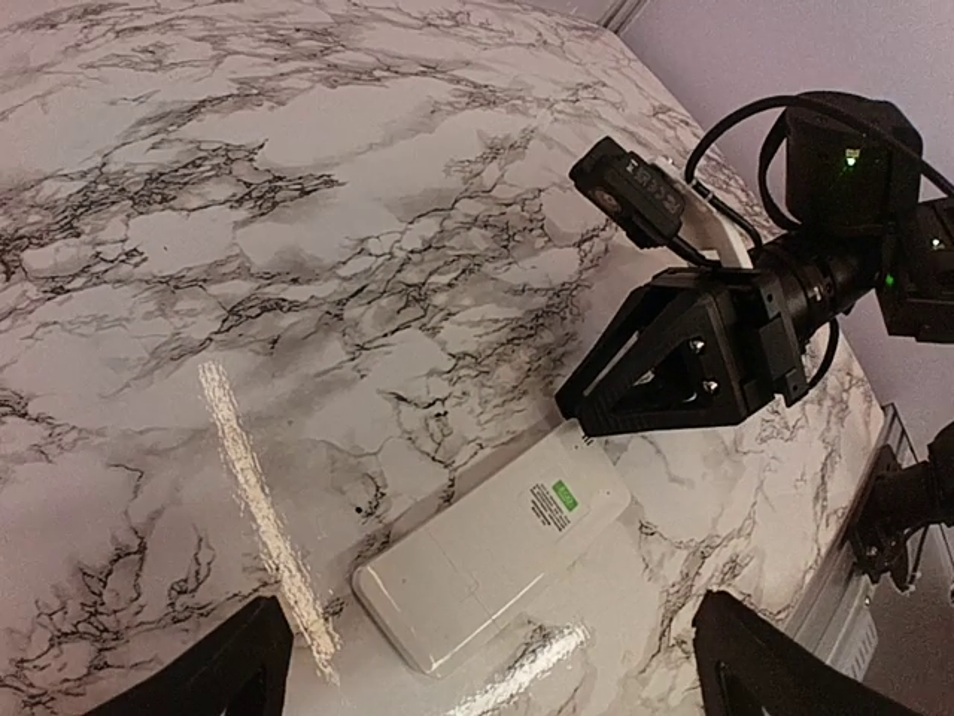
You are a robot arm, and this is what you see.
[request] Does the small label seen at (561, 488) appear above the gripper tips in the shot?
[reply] Yes.
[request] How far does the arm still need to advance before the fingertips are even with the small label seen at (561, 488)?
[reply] Approx. 12.2 centimeters.
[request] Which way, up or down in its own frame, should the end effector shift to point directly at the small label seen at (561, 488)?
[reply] It's down in the gripper's frame.
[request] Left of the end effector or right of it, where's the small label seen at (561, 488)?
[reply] Looks like right.
